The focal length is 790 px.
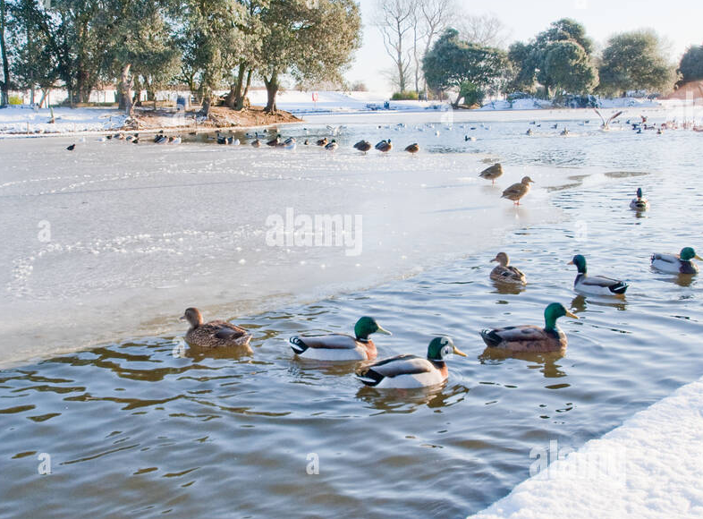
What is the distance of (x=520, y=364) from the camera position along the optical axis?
23.2 feet

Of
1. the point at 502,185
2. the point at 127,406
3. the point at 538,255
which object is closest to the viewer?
the point at 127,406

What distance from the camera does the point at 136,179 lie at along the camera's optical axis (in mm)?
21207

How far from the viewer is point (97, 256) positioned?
36.5ft

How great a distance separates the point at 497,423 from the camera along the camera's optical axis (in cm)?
576

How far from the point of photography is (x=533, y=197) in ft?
58.7

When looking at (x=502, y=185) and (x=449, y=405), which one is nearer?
(x=449, y=405)

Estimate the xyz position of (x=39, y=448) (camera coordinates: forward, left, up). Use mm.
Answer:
(5305, 2151, -1306)

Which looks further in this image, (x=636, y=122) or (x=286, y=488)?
(x=636, y=122)

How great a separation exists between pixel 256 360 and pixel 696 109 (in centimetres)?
7032

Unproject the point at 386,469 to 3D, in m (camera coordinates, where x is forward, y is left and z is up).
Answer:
(5.04, -0.22, -1.35)

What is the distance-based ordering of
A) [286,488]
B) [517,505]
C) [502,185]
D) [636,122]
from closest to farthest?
[517,505] < [286,488] < [502,185] < [636,122]

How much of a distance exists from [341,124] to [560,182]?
38970 millimetres

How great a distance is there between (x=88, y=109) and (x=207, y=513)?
178 ft

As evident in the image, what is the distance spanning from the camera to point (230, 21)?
51.0 meters

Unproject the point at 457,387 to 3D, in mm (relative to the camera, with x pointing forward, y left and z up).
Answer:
(6563, -877, -1068)

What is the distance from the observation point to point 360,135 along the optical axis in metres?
43.7

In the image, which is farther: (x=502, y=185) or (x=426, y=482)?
(x=502, y=185)

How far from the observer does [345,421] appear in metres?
5.92

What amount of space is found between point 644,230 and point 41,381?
10470 mm

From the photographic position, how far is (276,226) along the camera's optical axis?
44.4ft

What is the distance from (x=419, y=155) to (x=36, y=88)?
39.0m

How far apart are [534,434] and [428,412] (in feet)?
2.89
